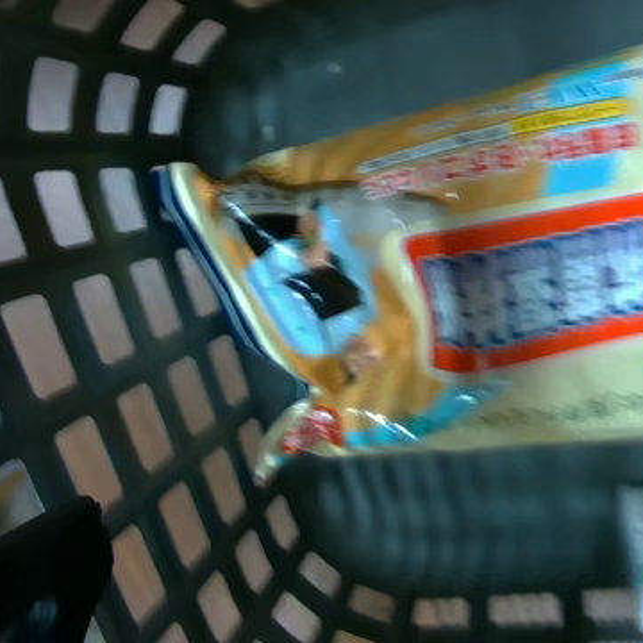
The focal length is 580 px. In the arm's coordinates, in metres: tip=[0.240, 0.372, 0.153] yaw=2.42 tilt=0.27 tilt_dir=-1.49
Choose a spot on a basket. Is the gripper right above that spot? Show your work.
Basket: at (38, 311)
Going straight down, the gripper lands at: (460, 339)
Error right in the image ≈ -0.107 m
Error up in the image ≈ 0.019 m
Image right, in the arm's axes = (cos(yaw), sin(yaw)) = (cos(2.42), sin(2.42)) = (-0.751, 0.661)
Image up, in the arm's axes = (-sin(yaw), cos(yaw)) = (-0.661, -0.751)
Move = error right · image right + error up · image up = -0.107 · (-0.751, 0.661) + 0.019 · (-0.661, -0.751) = (0.068, -0.085) m
New position = tip + move = (0.240, 0.372) + (0.068, -0.085) = (0.308, 0.287) m
Distance to move = √(0.068² + (-0.085)²) = 0.109 m
Lined up (within 0.02 m)? 0.109 ≥ 0.02, so no
